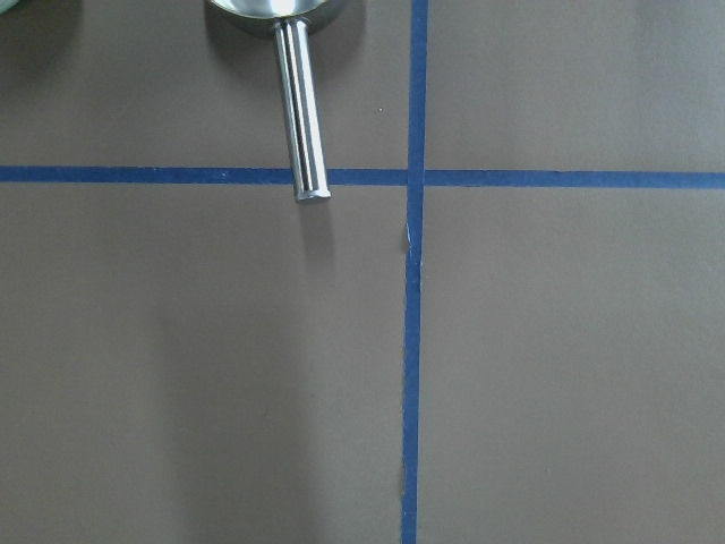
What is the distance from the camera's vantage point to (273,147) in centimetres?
32.4

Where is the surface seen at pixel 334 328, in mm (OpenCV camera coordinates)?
(-18, 37, 332)

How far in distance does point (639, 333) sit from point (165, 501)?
1.058ft

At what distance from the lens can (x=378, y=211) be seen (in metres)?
0.33

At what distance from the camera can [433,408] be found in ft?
1.10

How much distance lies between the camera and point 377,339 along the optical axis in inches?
13.09

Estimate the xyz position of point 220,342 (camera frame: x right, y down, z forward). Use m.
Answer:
(-0.091, 0.046, 0.332)

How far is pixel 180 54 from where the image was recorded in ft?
1.05

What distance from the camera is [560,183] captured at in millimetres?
326

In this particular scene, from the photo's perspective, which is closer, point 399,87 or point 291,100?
point 291,100

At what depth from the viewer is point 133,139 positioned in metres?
0.32

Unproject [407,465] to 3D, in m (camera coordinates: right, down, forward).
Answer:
(0.028, 0.126, 0.338)

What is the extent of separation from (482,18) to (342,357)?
0.742 ft

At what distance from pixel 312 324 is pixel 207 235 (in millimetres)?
86

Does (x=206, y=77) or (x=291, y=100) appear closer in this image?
(x=291, y=100)

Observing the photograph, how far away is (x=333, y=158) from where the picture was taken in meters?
0.32

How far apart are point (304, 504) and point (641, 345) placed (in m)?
0.24

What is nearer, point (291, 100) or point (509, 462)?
point (291, 100)

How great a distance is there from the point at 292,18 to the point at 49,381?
26.7cm

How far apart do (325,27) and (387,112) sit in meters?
0.06

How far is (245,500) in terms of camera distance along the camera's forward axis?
33.9 centimetres
